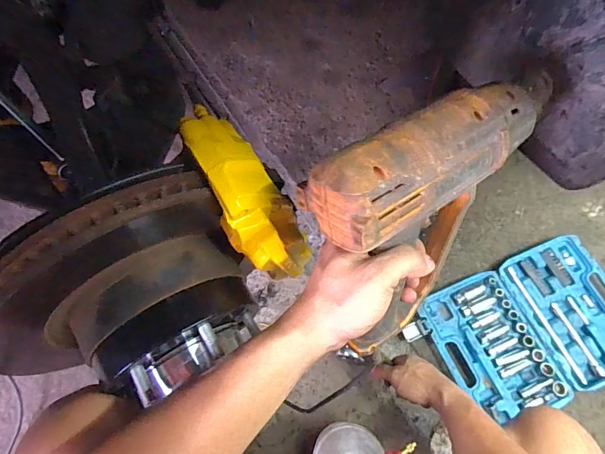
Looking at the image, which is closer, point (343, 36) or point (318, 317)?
point (318, 317)

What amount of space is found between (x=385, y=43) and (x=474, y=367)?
2.764 ft

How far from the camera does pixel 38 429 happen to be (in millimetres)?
321

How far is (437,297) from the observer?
0.830 m

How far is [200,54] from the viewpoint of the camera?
3.543 feet

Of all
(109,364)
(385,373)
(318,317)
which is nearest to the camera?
(318,317)

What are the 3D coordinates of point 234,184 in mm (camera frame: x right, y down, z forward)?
(-55, -34, 306)

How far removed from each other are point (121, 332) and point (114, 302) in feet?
0.120

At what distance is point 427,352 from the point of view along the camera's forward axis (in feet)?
2.614

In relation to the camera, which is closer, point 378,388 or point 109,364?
point 109,364

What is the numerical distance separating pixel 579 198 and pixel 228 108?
34.32 inches

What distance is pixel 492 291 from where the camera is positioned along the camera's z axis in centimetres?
82.5

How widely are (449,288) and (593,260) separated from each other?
29.8 cm

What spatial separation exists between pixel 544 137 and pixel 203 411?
1.518ft

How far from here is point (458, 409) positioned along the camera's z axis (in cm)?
53.2

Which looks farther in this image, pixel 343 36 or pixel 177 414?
pixel 343 36

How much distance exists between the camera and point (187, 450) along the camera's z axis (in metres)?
0.259

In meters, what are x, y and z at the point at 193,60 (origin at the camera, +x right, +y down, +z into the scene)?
(-0.310, -0.471, 1.068)

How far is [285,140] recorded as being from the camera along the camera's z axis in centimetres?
97.3

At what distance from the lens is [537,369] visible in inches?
30.38

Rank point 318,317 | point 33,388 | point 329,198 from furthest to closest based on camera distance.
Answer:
point 33,388 > point 318,317 > point 329,198

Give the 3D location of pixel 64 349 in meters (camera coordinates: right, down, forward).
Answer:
(-0.252, 0.129, 0.390)

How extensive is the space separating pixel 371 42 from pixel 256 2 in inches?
14.65
